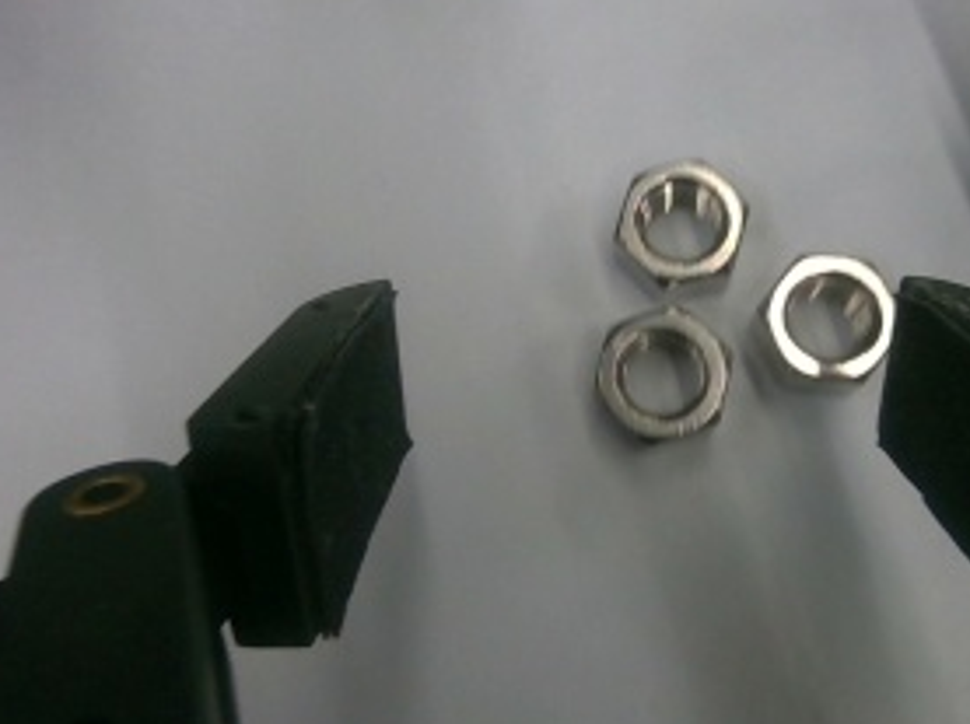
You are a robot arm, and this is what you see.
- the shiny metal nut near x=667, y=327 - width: 2 cm
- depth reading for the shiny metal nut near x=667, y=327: 13 cm
